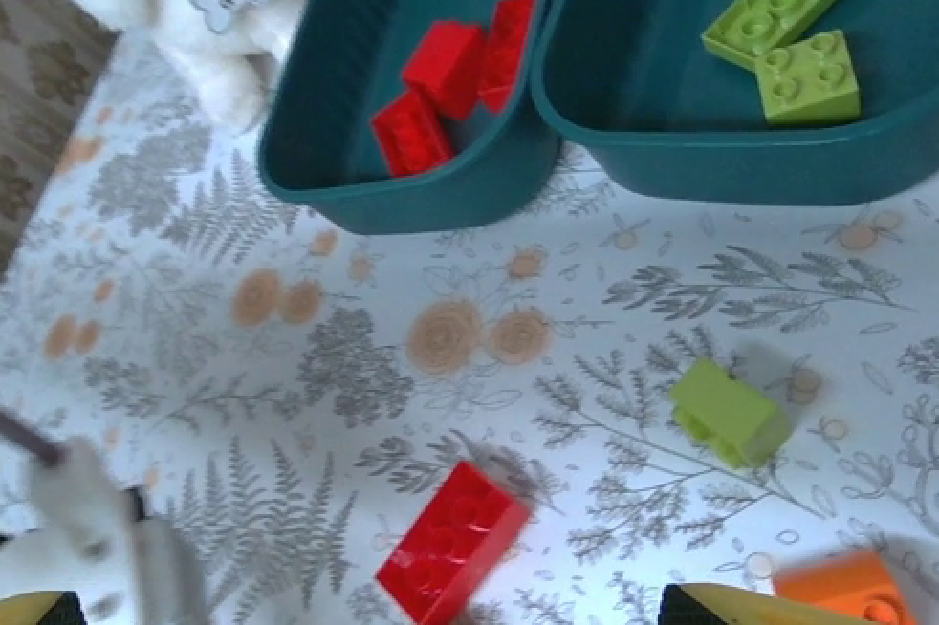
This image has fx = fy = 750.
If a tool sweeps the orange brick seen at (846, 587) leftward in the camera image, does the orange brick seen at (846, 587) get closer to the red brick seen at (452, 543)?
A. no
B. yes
B. yes
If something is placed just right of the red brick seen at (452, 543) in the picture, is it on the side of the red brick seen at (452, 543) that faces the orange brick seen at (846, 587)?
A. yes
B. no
A. yes
